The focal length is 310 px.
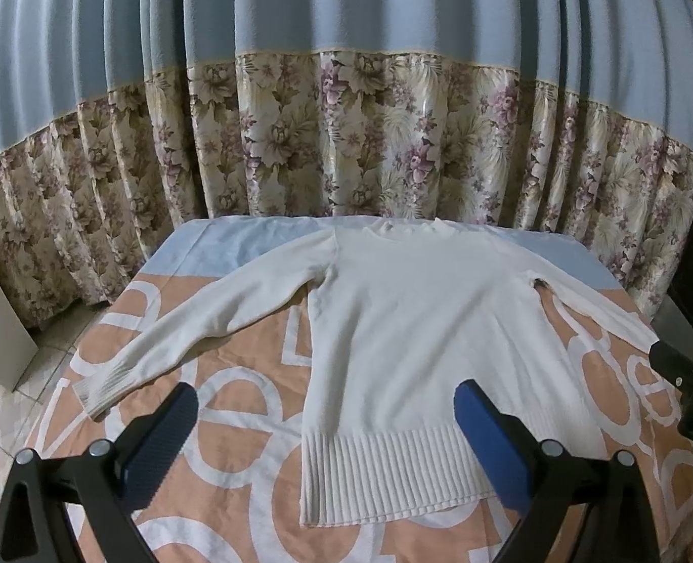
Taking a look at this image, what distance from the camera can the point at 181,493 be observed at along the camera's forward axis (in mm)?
210

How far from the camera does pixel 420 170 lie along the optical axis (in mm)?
742

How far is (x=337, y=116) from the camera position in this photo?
71.0 centimetres

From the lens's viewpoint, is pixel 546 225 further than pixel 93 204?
No

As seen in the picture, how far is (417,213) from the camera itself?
0.812 m

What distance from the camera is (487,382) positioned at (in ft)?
1.077

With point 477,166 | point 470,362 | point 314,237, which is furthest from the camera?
point 477,166

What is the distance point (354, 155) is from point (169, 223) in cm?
66.7

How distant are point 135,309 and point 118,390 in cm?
16.6

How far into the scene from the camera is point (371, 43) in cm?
63.1

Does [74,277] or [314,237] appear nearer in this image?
[314,237]

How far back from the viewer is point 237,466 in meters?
0.245

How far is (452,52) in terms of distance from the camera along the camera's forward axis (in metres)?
0.604

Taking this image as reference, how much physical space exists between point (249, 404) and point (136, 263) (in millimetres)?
990

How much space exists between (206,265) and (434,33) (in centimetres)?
73.0

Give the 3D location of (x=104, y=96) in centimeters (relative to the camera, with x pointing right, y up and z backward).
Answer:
(-74.3, 59.9, -62.5)

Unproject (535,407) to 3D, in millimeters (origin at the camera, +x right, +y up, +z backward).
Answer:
(224, -144, -294)

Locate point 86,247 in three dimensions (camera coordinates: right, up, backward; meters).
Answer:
(-1.061, 0.152, -0.946)

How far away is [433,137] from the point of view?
69.2cm

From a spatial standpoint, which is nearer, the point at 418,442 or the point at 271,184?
the point at 418,442

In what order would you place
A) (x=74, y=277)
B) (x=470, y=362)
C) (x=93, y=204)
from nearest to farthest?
(x=470, y=362) < (x=93, y=204) < (x=74, y=277)

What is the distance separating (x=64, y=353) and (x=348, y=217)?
1.416 metres

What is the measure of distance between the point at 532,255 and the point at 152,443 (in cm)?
68.8
